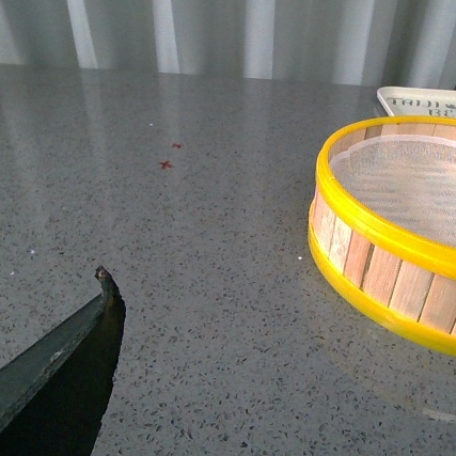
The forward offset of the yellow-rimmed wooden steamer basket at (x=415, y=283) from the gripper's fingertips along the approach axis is 10.5 centimeters.
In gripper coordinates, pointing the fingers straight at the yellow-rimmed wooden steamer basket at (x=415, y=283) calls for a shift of 7.7 centimeters right and 8.1 centimeters down.
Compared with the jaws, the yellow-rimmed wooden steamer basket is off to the right.
